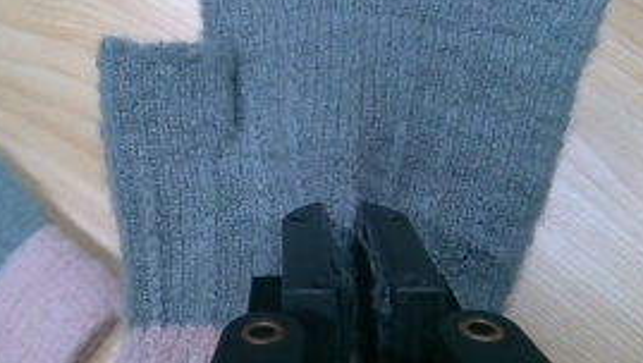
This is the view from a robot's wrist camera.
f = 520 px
Let me know the depth of the surface at [299, 111]. Roughly is fine. Tell me briefly. -> 12cm, roughly.
How far is the surface at [527, 154] from the surface at [441, 165]? Roughly is fine. Tell me briefly. -> My estimate is 2cm.
camera to the surface at [190, 323] distance pls
Roughly is fine. Tell me briefly. -> About 12cm.
Tell me the distance from the camera to the surface at [441, 165]. Roughly is fine. Tell me briefly. -> Estimated at 12cm.
Next: the surface at [302, 266] or the surface at [527, 154], which is closer to the camera? Tell me briefly. -> The surface at [302, 266], I think.
How far off is the surface at [175, 15] from whoever took this picture? Roughly is fine. Tell me briefly. -> Close to 25cm.
Depth reading at the surface at [393, 340]? Roughly is fine. Tell me briefly. -> Close to 8cm.
